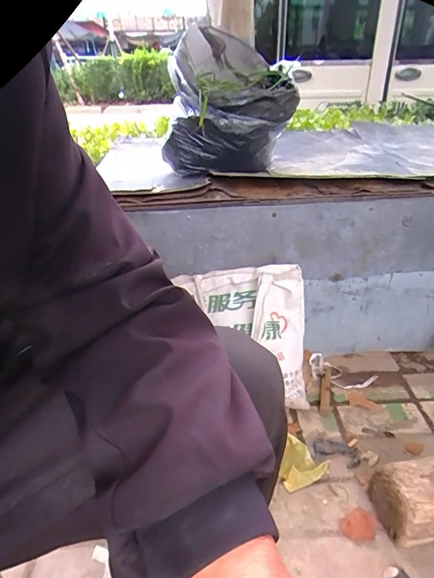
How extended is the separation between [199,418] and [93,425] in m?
0.08

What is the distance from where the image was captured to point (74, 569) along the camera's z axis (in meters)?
0.65

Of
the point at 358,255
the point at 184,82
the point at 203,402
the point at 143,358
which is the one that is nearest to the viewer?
the point at 203,402

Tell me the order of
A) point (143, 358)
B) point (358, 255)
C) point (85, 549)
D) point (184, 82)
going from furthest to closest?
1. point (358, 255)
2. point (184, 82)
3. point (85, 549)
4. point (143, 358)

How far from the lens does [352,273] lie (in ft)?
3.23

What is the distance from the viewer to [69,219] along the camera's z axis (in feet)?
0.83

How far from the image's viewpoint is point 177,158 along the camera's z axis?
0.96m

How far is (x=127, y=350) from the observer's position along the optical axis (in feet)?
0.91

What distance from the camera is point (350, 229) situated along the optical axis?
925 millimetres

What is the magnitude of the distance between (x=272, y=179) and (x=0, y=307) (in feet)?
2.71

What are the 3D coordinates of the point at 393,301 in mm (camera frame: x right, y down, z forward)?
(487, 34, 1073)

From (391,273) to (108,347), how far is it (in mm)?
909

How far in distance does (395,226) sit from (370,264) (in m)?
0.11

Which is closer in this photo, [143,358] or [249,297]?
[143,358]

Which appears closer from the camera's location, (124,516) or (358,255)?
(124,516)

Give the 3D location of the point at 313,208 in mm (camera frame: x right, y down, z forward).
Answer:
(218, -184, 883)

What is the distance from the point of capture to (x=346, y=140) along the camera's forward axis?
146.6 centimetres

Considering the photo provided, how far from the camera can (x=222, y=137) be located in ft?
2.90

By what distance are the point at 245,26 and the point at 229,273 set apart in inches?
40.89

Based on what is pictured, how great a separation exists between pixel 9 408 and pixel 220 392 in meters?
0.19

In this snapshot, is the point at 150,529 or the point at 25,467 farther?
the point at 25,467

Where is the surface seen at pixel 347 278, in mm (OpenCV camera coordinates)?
(331, -28, 989)

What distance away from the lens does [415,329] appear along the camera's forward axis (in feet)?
3.60
